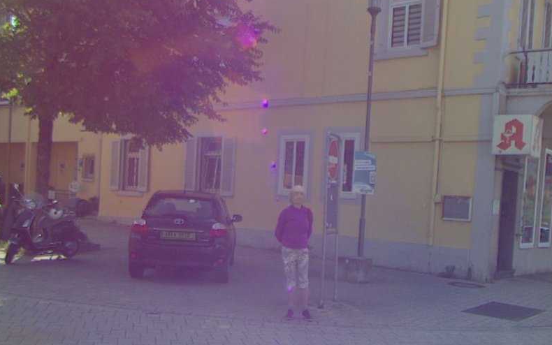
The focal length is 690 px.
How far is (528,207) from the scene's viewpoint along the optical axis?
57.4 feet

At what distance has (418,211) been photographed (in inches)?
625

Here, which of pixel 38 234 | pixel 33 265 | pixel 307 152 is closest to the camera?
pixel 33 265

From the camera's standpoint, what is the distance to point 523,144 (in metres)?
14.2

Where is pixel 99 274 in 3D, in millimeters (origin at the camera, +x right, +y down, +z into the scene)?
(-2998, 1670, 11625)

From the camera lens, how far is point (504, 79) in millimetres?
15443

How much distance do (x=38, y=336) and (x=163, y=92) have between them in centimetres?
803

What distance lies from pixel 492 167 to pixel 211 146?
8915mm

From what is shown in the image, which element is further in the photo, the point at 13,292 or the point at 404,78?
the point at 404,78

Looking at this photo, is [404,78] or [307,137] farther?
[307,137]

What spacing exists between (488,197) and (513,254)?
2491mm

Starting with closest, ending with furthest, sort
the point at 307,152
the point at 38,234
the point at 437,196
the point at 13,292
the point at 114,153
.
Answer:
the point at 13,292
the point at 38,234
the point at 437,196
the point at 307,152
the point at 114,153

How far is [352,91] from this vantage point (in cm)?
1728

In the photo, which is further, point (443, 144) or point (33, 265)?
point (443, 144)

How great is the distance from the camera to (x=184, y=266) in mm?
13203

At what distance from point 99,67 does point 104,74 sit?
168 millimetres

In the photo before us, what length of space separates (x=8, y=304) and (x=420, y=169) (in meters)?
10.0

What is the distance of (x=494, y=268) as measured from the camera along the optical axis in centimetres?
1538

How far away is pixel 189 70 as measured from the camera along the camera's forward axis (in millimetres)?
14903

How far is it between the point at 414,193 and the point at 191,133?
7.90m

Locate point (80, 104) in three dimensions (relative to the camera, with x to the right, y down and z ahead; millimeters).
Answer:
(-3824, -1272, 13660)

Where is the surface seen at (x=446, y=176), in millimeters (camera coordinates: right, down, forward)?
(3842, 93, 15486)

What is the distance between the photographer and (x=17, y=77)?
15.4 m
